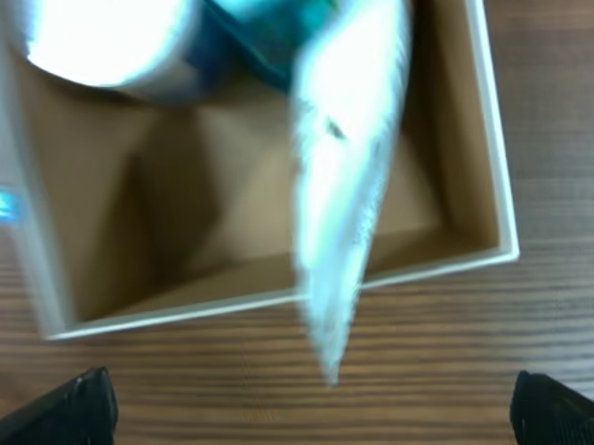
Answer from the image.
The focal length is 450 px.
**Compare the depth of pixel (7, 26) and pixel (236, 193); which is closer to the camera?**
pixel (7, 26)

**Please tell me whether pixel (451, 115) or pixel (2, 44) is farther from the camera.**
pixel (451, 115)

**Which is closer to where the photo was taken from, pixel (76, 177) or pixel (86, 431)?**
pixel (86, 431)

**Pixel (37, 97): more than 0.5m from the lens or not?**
no

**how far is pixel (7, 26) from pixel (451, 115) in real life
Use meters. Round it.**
about 0.19m

